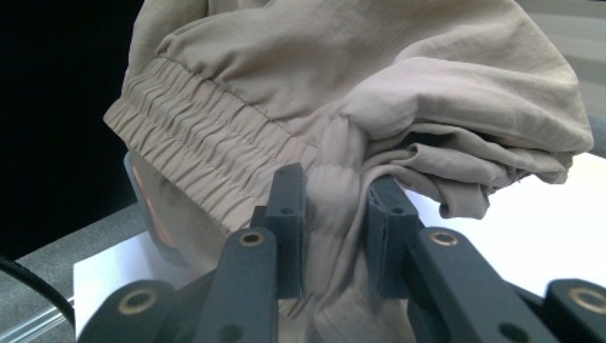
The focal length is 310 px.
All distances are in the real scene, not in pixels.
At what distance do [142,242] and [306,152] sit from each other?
0.287m

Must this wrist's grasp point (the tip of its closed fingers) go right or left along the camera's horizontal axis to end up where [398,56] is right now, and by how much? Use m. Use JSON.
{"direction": "right", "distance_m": 0.026}

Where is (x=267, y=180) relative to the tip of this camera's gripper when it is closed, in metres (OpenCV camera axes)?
(-0.024, -0.002, 0.021)

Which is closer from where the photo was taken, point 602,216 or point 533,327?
point 533,327

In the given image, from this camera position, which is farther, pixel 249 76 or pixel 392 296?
pixel 249 76

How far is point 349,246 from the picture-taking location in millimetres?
87

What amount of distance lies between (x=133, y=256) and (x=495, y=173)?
346 millimetres

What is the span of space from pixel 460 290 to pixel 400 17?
0.123m

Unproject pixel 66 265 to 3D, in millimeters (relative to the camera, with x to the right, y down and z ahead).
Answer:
(-922, 368, 1204)

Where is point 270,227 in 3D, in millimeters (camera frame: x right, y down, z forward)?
(-8, 14, 76)

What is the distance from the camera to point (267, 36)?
16.4 centimetres

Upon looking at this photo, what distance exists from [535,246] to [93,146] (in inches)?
49.51

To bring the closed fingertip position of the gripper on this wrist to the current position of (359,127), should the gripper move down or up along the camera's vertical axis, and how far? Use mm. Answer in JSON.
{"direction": "up", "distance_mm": 19}

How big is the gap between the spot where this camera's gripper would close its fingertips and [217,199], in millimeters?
54

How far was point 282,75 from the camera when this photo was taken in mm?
164

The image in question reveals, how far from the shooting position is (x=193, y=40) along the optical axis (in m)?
0.189

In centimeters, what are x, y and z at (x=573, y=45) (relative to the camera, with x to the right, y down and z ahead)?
(100.2, -46.6, 114.1)

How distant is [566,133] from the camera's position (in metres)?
0.095

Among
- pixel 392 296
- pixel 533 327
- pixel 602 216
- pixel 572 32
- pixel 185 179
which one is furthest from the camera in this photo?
pixel 572 32

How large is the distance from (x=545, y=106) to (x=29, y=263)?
1.670 m

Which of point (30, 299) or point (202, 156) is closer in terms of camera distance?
point (202, 156)

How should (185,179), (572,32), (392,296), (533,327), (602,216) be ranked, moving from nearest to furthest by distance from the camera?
(533,327) → (392,296) → (185,179) → (602,216) → (572,32)

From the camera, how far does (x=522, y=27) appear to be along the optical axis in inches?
4.46

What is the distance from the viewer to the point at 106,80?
1.002 m

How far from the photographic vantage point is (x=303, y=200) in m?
0.084

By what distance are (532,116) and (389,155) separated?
0.143 feet

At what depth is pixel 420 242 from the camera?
70mm
